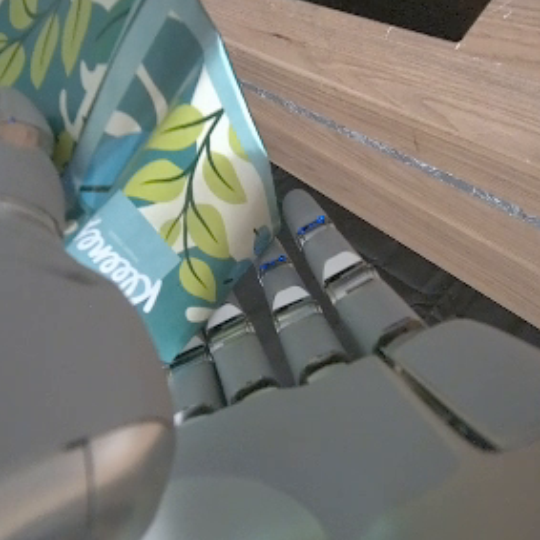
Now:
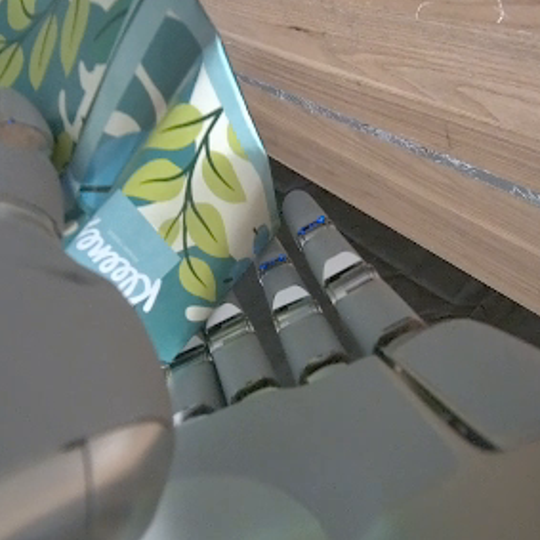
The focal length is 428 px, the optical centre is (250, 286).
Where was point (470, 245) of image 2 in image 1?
[437, 239]
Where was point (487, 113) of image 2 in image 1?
[449, 124]
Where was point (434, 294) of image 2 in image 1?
[404, 284]
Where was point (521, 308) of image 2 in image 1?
[484, 297]
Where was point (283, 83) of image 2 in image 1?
[265, 83]
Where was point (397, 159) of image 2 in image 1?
[371, 159]
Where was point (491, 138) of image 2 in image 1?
[453, 146]
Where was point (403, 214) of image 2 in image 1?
[377, 209]
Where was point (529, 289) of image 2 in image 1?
[490, 279]
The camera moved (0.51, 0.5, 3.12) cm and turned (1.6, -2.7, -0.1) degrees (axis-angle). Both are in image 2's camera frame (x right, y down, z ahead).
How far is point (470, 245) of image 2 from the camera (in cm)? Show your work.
In image 1: (437, 239)
Lens distortion: small
Without the rotation = (437, 239) rotated by (-1.6, 2.7, 0.1) degrees = (461, 251)
Parallax in x = 461 − 470 = -9 px, too small to triangulate
Depth ≈ 49.9 cm
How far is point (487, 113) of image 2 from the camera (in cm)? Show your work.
In image 1: (449, 124)
Lens distortion: small, but non-square pixels can throw off triangulation
Depth ≈ 31.1 cm
